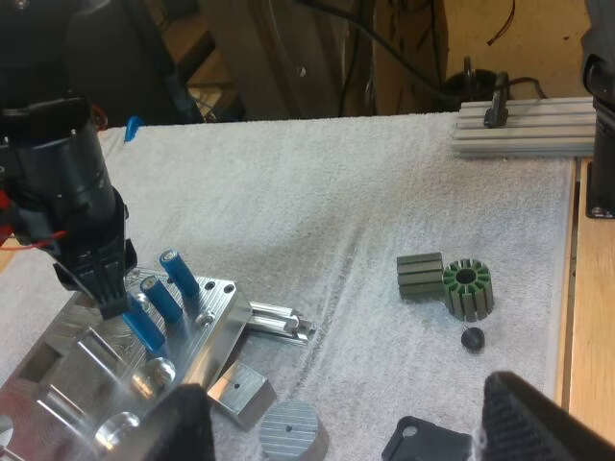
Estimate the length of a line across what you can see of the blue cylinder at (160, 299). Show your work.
True size ~ 4.9 cm
Endpoints: (144, 278), (177, 319)
Size in pixels = sqrt((177 - 144)**2 + (319 - 278)**2) = 53 px
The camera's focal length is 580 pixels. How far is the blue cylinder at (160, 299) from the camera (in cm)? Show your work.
Depth = focal length * true size / size in pixels = 580 * 4.9 / 53 = 53.6 cm
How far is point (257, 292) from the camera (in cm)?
61.2
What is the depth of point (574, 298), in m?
0.504
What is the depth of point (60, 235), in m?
0.391
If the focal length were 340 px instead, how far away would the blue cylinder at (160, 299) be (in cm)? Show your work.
Depth = focal length * true size / size in pixels = 340 * 4.9 / 53 = 31.4 cm
